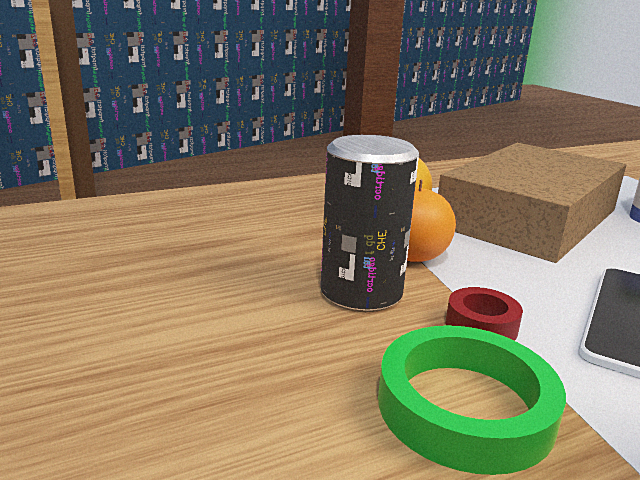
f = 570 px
[request] Tell me how far into the scene the can at (367,220) sits, measured from the camera. (in centimeters)
[reply] I'd say 39.7 cm.
[request] In terms of distance from the camera, does the surface at (379,163) exceed the surface at (519,226)?
[reply] no
[request] What's the depth to the box at (532,198), in centimeters?
[reply] 51.9 cm or so.
[request] Depth reading at the surface at (46,120), in centimeters?
[reply] Approximately 255.7 cm.
[request] From where the camera stands, is the surface at (318,21) or the surface at (580,214) closer?
[reply] The surface at (580,214) sits closer.
